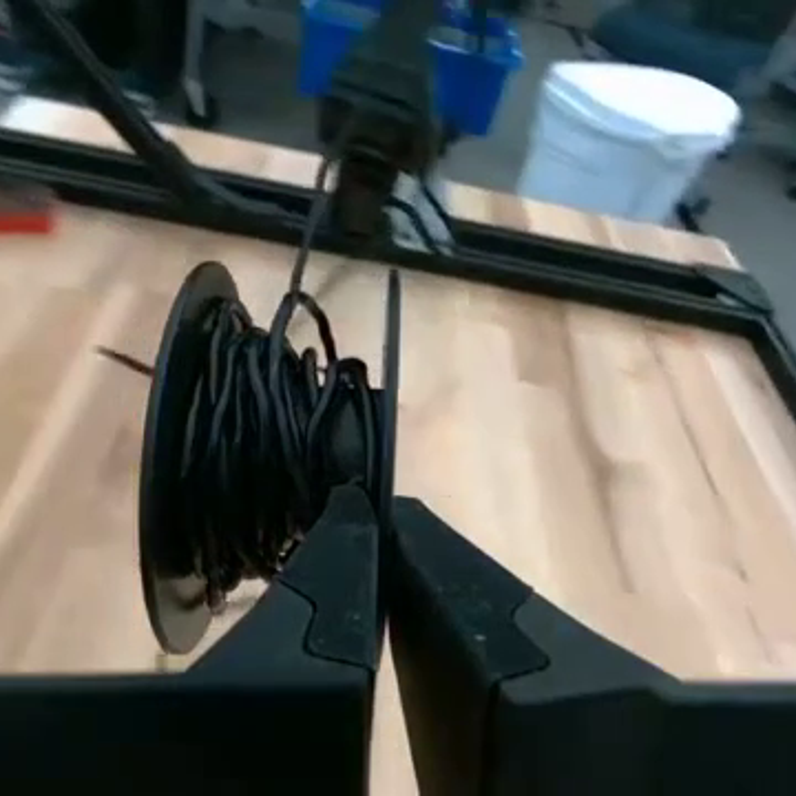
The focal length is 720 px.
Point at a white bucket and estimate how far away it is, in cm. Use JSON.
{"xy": [635, 122], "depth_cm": 149.3}
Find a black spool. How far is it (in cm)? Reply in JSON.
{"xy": [169, 542], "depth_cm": 11.6}
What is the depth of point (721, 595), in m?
0.417
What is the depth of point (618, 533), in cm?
43.8
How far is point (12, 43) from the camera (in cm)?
229.7
